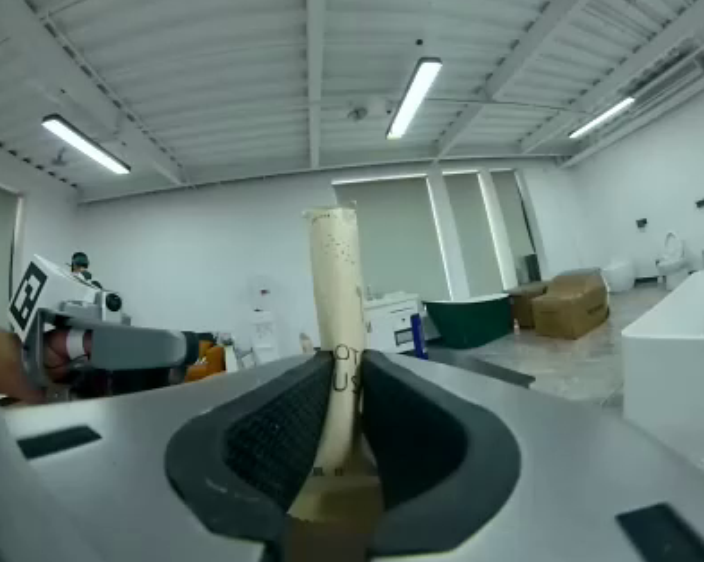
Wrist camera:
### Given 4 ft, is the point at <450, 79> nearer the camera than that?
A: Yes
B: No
B

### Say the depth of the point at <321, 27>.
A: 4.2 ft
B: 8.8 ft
A

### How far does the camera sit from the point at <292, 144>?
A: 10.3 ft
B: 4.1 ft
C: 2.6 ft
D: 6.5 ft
A

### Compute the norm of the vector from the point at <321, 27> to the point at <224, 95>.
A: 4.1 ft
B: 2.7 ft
A

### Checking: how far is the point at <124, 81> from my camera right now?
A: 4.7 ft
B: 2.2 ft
A

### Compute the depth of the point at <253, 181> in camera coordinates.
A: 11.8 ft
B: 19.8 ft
A

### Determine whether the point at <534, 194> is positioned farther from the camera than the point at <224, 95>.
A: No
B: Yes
B

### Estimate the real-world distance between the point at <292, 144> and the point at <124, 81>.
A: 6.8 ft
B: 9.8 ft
A

